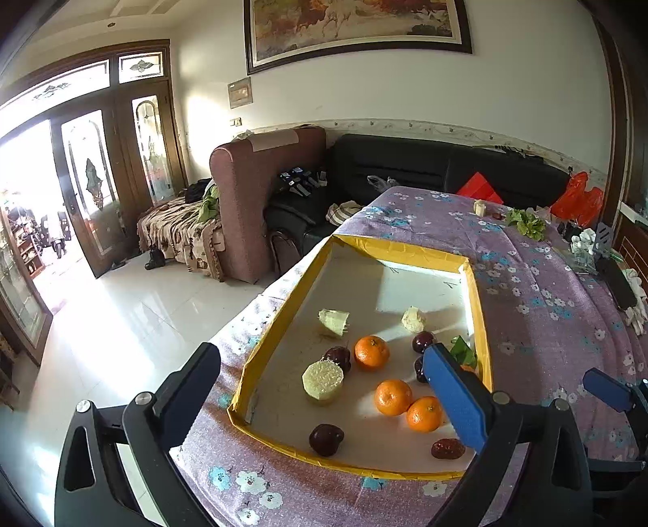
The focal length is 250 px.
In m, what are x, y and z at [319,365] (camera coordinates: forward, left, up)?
(0.226, 0.003, -0.087)

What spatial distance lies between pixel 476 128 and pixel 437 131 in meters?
0.30

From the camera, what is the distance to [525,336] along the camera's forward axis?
0.837ft

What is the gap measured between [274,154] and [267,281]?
0.82 meters

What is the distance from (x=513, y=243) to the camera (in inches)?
17.88

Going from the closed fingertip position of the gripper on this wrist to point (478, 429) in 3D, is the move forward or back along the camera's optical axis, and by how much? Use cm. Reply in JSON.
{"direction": "back", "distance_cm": 7.4}

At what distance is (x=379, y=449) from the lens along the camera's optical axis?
177mm

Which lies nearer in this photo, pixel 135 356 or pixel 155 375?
pixel 155 375

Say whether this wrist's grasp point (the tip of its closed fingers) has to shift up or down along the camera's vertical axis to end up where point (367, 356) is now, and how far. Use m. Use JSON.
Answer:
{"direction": "down", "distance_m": 0.049}

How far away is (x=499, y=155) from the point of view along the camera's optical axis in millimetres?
1176

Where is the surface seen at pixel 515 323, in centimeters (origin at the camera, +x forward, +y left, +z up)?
(27.8, -28.1, -7.3)

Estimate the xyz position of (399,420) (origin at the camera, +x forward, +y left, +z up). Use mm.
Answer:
(198, -73, -139)

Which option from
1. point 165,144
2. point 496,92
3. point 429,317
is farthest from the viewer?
point 165,144

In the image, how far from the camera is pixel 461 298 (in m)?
0.33

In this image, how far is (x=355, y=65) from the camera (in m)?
1.38

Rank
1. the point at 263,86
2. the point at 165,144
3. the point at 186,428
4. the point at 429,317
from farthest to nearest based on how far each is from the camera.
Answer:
the point at 165,144 → the point at 263,86 → the point at 429,317 → the point at 186,428

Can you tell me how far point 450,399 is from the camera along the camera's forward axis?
0.264ft

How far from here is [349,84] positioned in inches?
58.99

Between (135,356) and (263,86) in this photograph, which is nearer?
(135,356)

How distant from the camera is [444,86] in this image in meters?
1.20

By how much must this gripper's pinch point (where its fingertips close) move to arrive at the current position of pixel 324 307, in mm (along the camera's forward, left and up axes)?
(199, -3, -10)

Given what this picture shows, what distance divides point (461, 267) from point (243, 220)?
122.5 centimetres

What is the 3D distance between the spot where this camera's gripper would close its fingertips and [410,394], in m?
0.13

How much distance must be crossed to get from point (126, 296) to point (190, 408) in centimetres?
225.9

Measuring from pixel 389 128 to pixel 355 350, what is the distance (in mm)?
1804

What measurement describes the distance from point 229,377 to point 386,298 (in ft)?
0.75

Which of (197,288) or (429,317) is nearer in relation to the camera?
(429,317)
